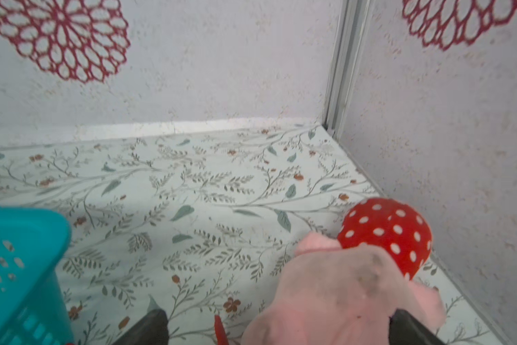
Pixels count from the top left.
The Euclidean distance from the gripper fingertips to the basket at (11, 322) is 12.6 centimetres.
